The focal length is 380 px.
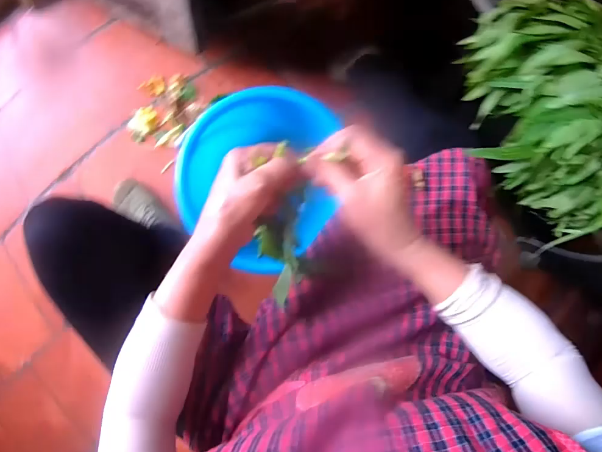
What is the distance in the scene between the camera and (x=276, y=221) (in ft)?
1.262

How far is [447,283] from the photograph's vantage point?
315mm

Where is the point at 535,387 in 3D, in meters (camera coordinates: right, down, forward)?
(0.210, 0.158, 0.277)

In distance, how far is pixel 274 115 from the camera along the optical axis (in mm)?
578

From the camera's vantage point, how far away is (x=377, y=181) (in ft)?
0.988

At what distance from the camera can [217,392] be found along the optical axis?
37.4 centimetres

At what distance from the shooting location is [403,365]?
12.66 inches

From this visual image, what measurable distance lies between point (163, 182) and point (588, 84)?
76.1 cm

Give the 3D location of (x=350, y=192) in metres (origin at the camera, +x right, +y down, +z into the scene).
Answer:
(0.041, -0.028, 0.312)

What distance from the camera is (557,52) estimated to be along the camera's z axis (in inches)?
11.20

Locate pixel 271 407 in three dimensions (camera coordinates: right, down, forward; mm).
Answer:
(-35, 178, 340)

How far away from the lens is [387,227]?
0.996 ft

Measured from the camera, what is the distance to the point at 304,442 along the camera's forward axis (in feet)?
0.754
